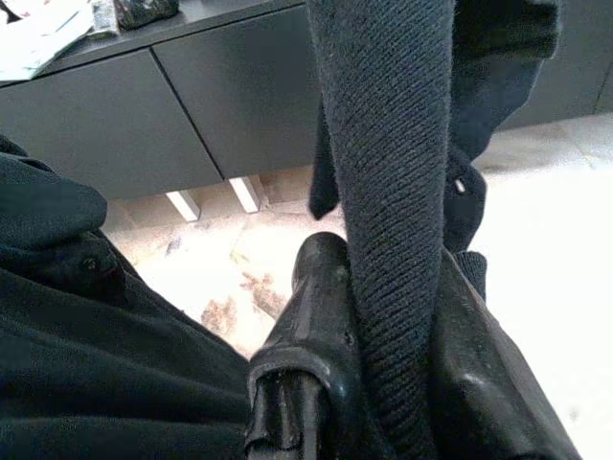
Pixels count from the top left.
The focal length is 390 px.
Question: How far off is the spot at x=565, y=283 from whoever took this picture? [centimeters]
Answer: 79.1

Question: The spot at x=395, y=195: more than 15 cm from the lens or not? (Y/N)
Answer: N

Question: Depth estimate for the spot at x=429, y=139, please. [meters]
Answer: 0.062

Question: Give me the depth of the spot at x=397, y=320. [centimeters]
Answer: 6.0

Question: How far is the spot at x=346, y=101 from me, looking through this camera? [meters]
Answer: 0.065

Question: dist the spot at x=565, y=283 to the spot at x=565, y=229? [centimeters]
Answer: 14.3

